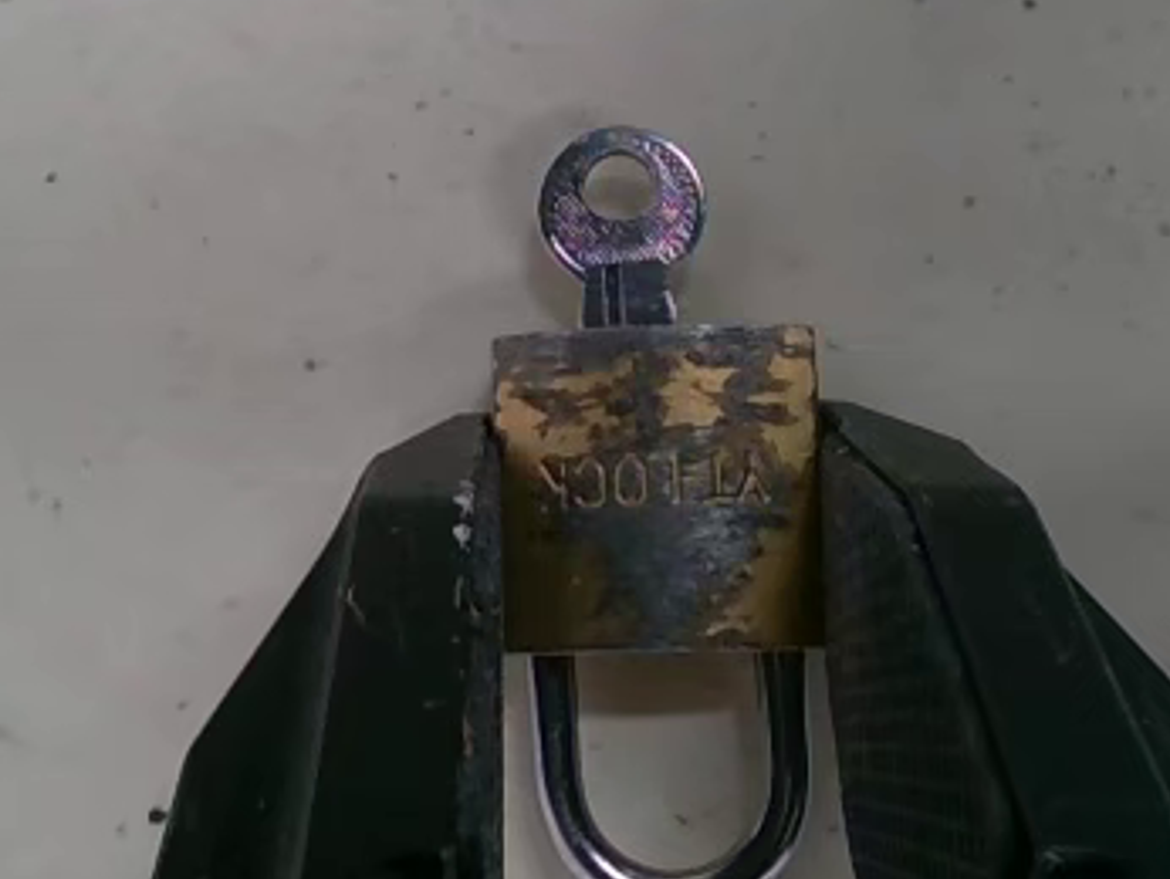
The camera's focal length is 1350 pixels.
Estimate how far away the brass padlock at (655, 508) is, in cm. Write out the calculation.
Actual size: about 2.2 cm
Edge pixels: (653, 325), (658, 647)
Size in the image = sqrt((658 - 653)^2 + (647 - 325)^2) = 322 px
Distance from the camera = focal length * actual size / size in the image = 1350 * 2.2 / 322 = 9.2 cm
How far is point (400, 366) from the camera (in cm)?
10.9
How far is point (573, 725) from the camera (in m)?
0.099
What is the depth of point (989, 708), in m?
0.066
